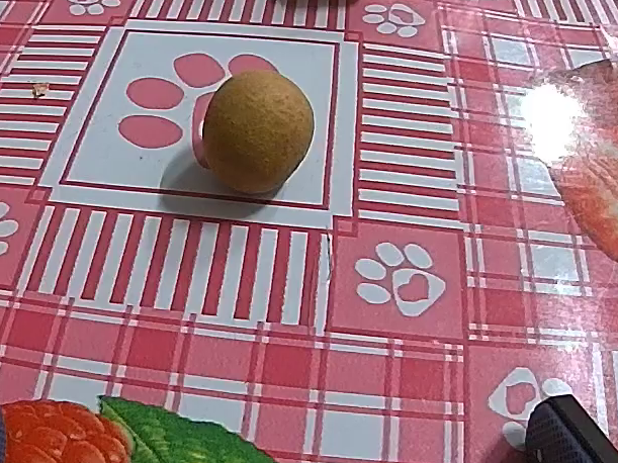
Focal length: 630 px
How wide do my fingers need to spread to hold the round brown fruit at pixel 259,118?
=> About 0.026m
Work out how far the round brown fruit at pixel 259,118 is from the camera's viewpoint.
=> About 0.131m
